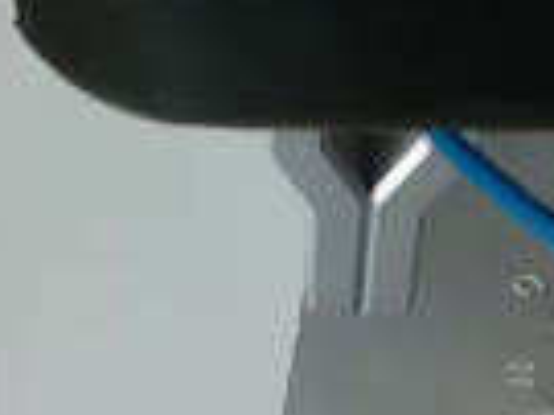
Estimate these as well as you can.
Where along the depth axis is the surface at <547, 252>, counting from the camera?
Close to 26.5 cm.
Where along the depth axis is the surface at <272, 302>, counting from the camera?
Close to 27.9 cm.
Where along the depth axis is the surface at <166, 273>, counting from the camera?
Close to 29.1 cm.
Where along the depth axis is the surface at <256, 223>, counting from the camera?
Close to 28.9 cm.
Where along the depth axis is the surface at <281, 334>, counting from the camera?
Close to 27.5 cm.
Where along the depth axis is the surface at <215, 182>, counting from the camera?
Close to 29.9 cm.
